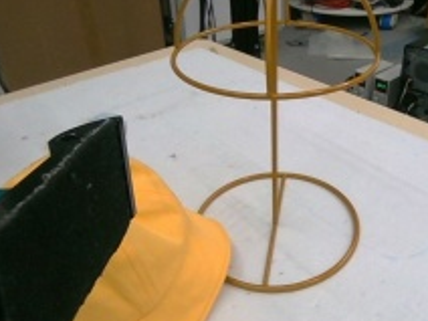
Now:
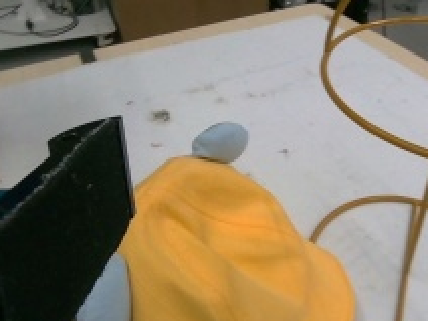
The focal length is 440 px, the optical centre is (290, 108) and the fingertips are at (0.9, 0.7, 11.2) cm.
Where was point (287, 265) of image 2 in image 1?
[168, 217]
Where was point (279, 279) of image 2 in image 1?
[160, 226]
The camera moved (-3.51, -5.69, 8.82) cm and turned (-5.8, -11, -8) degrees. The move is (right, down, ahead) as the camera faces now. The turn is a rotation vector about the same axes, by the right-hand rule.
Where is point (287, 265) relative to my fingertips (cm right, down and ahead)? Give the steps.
In image 1: (168, 217)
Lens distortion: small
Corrected for the turn = (168, 217) rotated by (5.8, 11, 8) degrees = (246, 156)
Disparity in y = 156 - 265 = -109 px
Pixels from centre = 156 - 108 = 48 px
Depth = (focal length * move down - pixels from centre * move ahead) / disparity = (440 * (-5.69) - 48 * 8.82) / (-109) = (-2503.6 - 423.36) / (-109) = -2926.96 / (-109) = 26.9 cm
Right of the camera = (x - centre x) * depth / focal length = (287 - 290) * 26.9 / 440 = -0.2 cm
Down from the camera = (y - centre y) * depth / focal length = (265 - 108) * 26.9 / 440 = 9.6 cm
From the fingertips = (right, down, depth) - fingertips = (-0.2, 9.6, 26.9) - (0.9, 0.7, 11.2) = (-1.1, 8.9, 15.7) cm
Between the fingers? no
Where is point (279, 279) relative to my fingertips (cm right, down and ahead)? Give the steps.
In image 1: (160, 226)
Lens distortion: small
Corrected for the turn = (160, 226) rotated by (5.8, 11, 8) degrees = (238, 163)
Disparity in y = 163 - 279 = -116 px
Pixels from centre = 163 - 108 = 55 px
Depth = (focal length * move down - pixels from centre * move ahead) / disparity = (440 * (-5.69) - 55 * 8.82) / (-116) = (-2503.6 - 485.1) / (-116) = -2988.7 / (-116) = 25.8 cm
Right of the camera = (x - centre x) * depth / focal length = (279 - 290) * 25.8 / 440 = -0.6 cm
Down from the camera = (y - centre y) * depth / focal length = (279 - 108) * 25.8 / 440 = 10.0 cm
From the fingertips = (right, down, depth) - fingertips = (-0.6, 10.0, 25.8) - (0.9, 0.7, 11.2) = (-1.5, 9.3, 14.6) cm
Between the fingers? no
